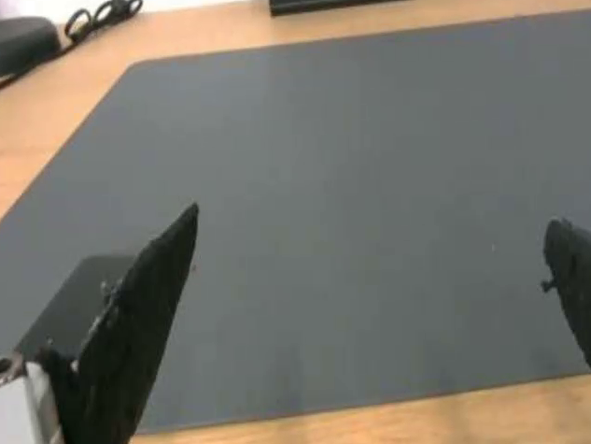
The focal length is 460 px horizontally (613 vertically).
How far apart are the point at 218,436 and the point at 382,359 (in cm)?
6.3

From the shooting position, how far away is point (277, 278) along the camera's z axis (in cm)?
21.5

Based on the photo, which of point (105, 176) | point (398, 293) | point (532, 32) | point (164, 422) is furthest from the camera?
point (532, 32)

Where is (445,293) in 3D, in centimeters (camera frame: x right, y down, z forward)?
(6.6, 2.3, 19.3)

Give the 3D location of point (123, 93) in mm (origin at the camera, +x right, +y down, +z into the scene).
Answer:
(-159, -90, 444)

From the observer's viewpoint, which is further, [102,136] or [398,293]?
[102,136]

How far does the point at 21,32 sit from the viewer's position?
1.873ft

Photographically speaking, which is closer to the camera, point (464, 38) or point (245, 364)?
point (245, 364)

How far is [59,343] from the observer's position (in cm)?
8.3

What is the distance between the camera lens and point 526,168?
10.15 inches

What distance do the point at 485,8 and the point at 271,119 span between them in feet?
1.06

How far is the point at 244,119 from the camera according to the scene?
357mm

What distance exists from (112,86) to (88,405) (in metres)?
0.42

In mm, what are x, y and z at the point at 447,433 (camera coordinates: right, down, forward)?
(51, 53, 148)

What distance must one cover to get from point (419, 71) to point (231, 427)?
0.30 m

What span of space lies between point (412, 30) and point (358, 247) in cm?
30.9

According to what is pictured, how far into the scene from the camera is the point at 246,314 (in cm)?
19.9

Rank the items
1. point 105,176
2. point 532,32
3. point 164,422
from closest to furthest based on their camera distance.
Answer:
point 164,422 < point 105,176 < point 532,32

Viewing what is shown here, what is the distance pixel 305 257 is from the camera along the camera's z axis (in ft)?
0.73

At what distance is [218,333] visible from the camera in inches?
7.63

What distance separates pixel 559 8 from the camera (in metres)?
0.49

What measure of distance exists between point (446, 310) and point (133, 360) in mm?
131

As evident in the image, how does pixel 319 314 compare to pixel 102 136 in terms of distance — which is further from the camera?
pixel 102 136
